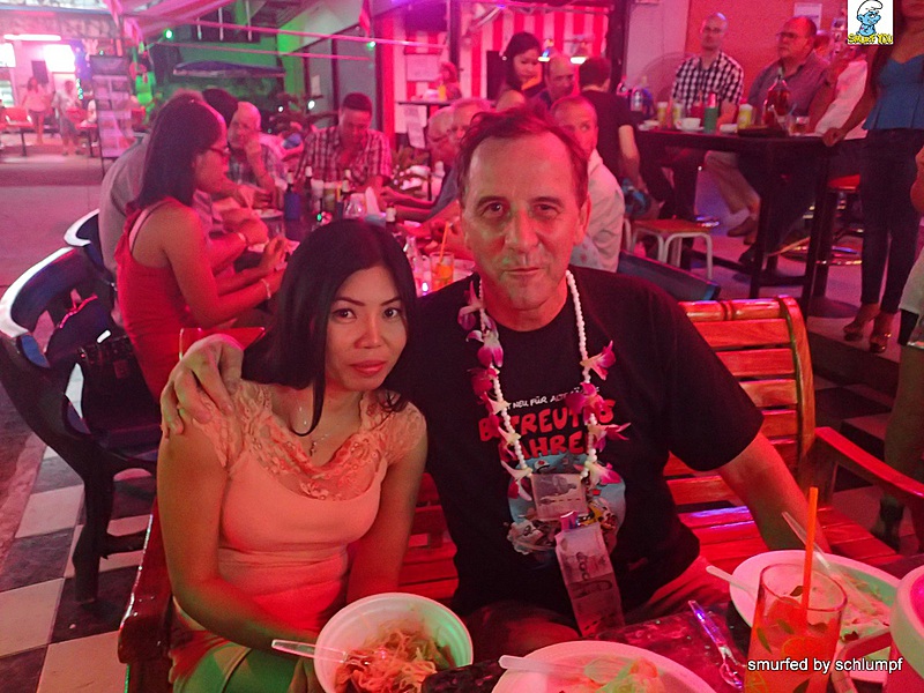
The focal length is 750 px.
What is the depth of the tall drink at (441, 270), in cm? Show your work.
Opposite edges: (442, 253), (442, 288)
Real span ≈ 10.5 cm
Span in pixels = 288 − 253 = 35 px
Distance = focal length × real span / span in pixels = 750 × 10.5 / 35 = 225.0 cm
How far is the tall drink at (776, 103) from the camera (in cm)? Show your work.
Opposite edges: (781, 70), (774, 127)
Real span ≈ 28.0 cm
Span in pixels = √((781 − 774)² + (127 − 70)²) = 57 px
Distance = focal length × real span / span in pixels = 750 × 28.0 / 57 = 368.4 cm
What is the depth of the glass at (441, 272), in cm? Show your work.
Opposite edges: (442, 254), (442, 288)
Real span ≈ 10.1 cm
Span in pixels = 288 − 254 = 34 px
Distance = focal length × real span / span in pixels = 750 × 10.1 / 34 = 222.8 cm
